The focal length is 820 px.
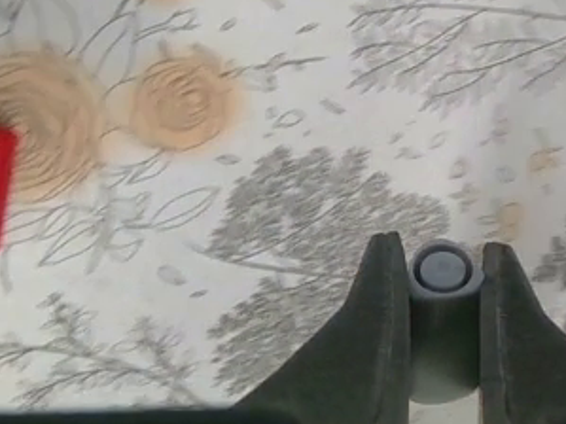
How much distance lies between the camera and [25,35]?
0.210 m

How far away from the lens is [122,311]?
0.247m

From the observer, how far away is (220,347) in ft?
0.874

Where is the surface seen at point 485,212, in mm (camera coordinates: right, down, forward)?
(77, 1, 302)

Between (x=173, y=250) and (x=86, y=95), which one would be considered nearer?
(x=86, y=95)

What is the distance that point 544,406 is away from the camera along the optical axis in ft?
0.248

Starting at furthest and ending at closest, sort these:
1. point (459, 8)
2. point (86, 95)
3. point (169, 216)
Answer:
point (459, 8) > point (169, 216) > point (86, 95)

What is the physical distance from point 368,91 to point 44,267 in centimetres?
10.6

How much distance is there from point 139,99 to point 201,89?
1.7 cm

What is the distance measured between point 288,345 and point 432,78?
101 millimetres

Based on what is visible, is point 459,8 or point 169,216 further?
point 459,8

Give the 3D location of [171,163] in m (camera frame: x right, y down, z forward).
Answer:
(-0.029, -0.014, 0.238)

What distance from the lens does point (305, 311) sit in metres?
0.277

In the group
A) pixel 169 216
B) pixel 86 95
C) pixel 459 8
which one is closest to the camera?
pixel 86 95

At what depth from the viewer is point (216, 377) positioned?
0.269 meters

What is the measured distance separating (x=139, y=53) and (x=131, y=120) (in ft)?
0.058

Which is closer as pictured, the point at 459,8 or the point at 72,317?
the point at 72,317

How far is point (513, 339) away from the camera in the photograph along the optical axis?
0.311ft

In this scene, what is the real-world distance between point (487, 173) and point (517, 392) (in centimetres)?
22.6

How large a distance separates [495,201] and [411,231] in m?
0.039

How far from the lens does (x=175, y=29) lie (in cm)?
22.6

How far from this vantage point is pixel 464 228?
30.0 centimetres

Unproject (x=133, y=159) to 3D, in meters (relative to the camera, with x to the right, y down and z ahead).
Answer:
(-0.038, -0.014, 0.233)
